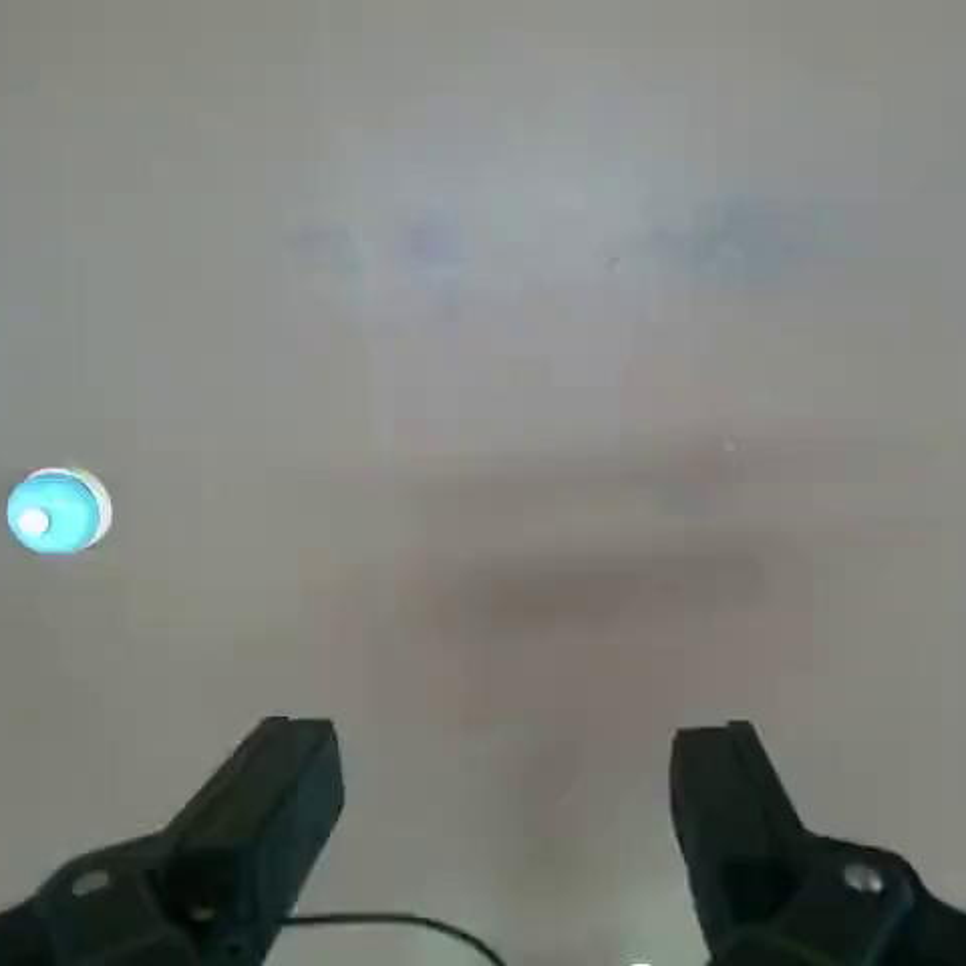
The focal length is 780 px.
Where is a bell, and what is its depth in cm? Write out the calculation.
Pixel: (57, 508)
Endpoints: (59, 467), (59, 554)
Size in pixels = 554 − 467 = 87 px
Actual size ≈ 6.2 cm
Depth = focal length × actual size / size in pixels = 780 × 6.2 / 87 = 55.6 cm
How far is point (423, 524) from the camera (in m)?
0.580
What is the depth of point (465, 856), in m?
0.638
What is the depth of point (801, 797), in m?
0.630
